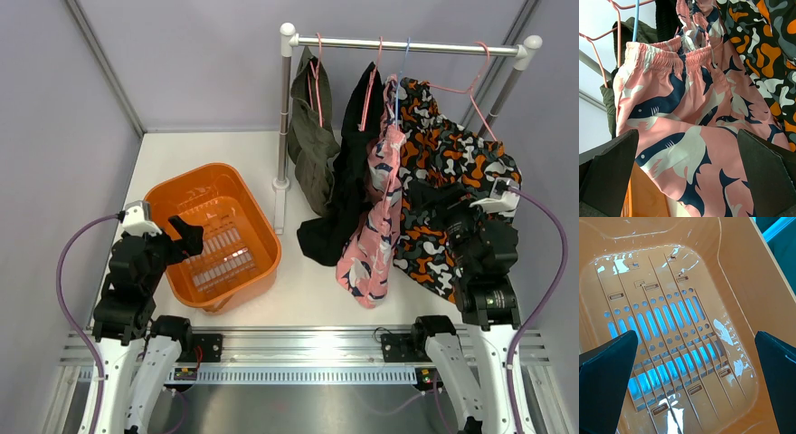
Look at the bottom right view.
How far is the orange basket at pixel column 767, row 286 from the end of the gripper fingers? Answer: 20.7 cm
